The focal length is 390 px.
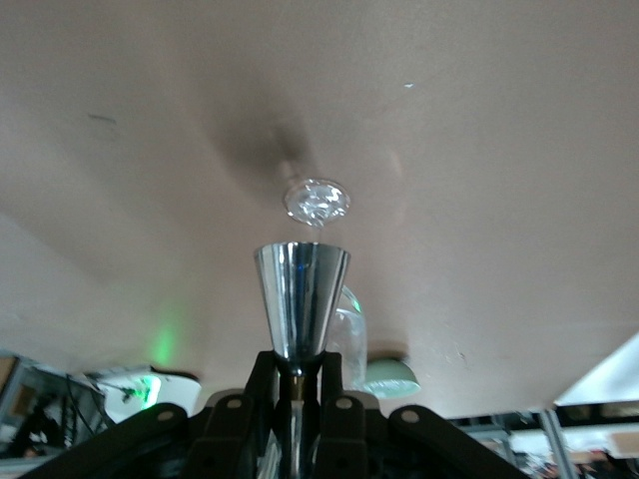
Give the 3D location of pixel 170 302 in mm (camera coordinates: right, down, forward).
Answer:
(-231, 89, 583)

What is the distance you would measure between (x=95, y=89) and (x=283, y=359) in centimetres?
26.9

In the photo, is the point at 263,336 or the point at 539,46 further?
the point at 263,336

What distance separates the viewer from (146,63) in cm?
27.7

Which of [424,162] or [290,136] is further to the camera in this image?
[424,162]

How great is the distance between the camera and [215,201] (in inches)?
15.79

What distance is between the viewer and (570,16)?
26.1cm

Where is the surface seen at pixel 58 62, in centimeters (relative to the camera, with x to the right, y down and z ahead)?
(-18.9, -13.0, 27.4)

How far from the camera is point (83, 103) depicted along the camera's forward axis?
0.988ft

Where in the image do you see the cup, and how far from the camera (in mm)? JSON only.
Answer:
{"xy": [301, 300], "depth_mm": 144}

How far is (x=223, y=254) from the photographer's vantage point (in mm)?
482

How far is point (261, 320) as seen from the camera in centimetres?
64.7

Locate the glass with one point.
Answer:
(317, 203)

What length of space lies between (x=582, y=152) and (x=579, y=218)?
114 millimetres

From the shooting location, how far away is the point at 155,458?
10.5 cm

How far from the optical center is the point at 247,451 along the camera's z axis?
10.2cm

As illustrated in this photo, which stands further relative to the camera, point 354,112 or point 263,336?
point 263,336

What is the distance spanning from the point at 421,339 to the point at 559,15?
593 mm

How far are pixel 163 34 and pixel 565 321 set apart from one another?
0.76 metres
